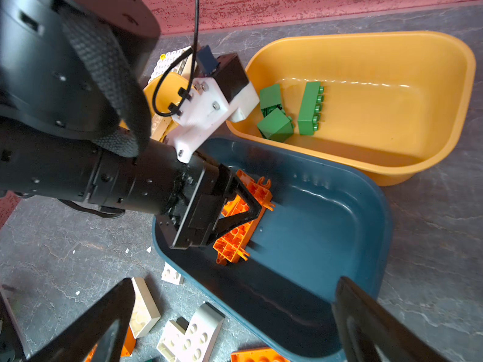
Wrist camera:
1. Looking at this photo, which side of the green brick at (310, 112) holds the white block at (146, 315), right or left?
left
2. If someone looked at this image through the back of the sheet, on which side of the green brick at (310, 112) would they see the white block at (146, 315), left or right?
right
